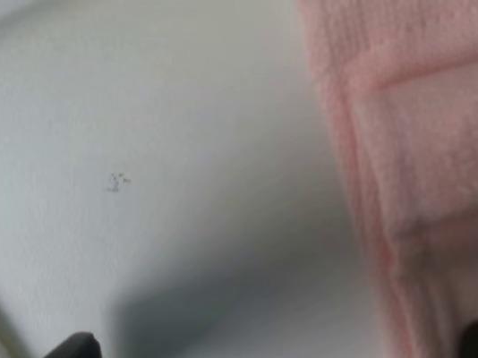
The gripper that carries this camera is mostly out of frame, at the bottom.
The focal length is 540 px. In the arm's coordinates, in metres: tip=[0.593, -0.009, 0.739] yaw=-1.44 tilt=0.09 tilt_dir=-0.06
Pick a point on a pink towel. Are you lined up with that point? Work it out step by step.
Pink towel: pixel (433, 134)
Where the gripper would land: (274, 350)
Error right in the image ~ 0.028 m
Error up in the image ~ 0.051 m
Image right, in the arm's axes = (cos(yaw), sin(yaw)) = (cos(-1.44), sin(-1.44)) = (0.130, -0.991)
Image up, in the arm's axes = (-sin(yaw), cos(yaw)) = (0.991, 0.130)
Move = error right * image right + error up * image up = 0.028 * (0.130, -0.991) + 0.051 * (0.991, 0.130) = (0.054, -0.021) m
Target = tip + move = (0.593, -0.009) + (0.054, -0.021) = (0.647, -0.030) m
Length of the move = sqrt(0.054**2 + (-0.021)**2) = 0.058 m
Lined up (within 0.02 m)? 0.058 >= 0.02, so no
